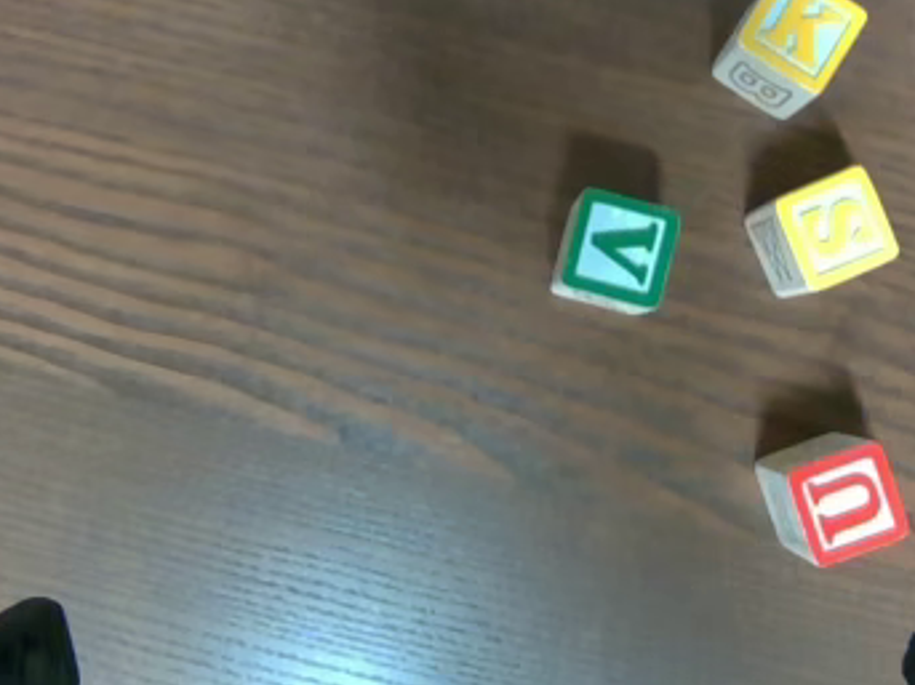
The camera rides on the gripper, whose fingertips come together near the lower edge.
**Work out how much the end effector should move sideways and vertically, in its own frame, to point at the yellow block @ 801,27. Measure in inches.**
3.8 to the right, 1.7 up

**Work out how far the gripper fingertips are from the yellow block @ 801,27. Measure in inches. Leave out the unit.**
9.0

